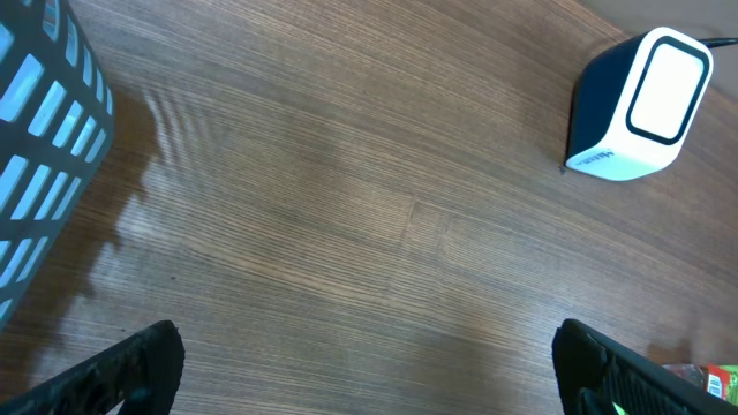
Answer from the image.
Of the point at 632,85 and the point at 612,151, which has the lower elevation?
the point at 612,151
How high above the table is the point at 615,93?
approx. 6.2cm
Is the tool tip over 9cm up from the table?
yep
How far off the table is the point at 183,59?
approx. 0.0cm
